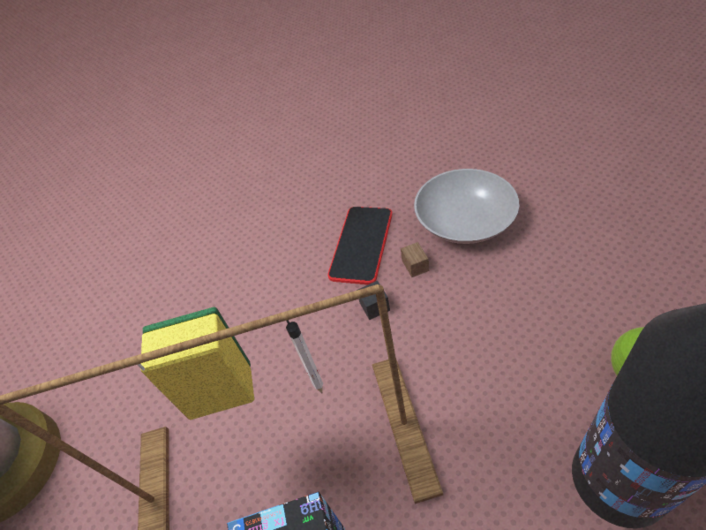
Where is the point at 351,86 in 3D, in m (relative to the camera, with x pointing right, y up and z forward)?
(-0.003, 0.360, 1.016)

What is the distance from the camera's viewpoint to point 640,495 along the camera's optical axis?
15.72 inches

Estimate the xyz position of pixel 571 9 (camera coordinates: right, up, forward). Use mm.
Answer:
(466, 545, 1075)

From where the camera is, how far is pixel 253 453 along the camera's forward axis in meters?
0.566

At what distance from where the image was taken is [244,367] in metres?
0.429

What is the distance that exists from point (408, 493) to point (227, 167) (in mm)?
634

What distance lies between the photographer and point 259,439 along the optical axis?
22.67 inches

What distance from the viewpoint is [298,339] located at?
37.4 centimetres

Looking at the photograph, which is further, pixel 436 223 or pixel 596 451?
pixel 436 223

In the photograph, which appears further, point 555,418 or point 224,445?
point 224,445

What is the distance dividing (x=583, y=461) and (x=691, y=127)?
60.7 cm

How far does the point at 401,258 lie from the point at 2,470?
535mm

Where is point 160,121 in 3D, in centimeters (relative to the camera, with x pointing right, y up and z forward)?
(-39.8, 29.6, 104.1)

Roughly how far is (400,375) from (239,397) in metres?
0.222

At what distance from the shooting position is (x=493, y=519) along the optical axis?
48.8 centimetres

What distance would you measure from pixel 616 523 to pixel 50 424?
0.624m

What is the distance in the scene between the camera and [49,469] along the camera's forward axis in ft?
1.905

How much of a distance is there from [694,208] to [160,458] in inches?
29.72

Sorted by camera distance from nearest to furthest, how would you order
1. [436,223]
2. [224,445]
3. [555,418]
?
1. [555,418]
2. [224,445]
3. [436,223]

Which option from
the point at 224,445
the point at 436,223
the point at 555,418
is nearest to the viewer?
the point at 555,418

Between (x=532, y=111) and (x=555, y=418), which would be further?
(x=532, y=111)

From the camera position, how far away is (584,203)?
725mm

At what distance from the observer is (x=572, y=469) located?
1.653 ft
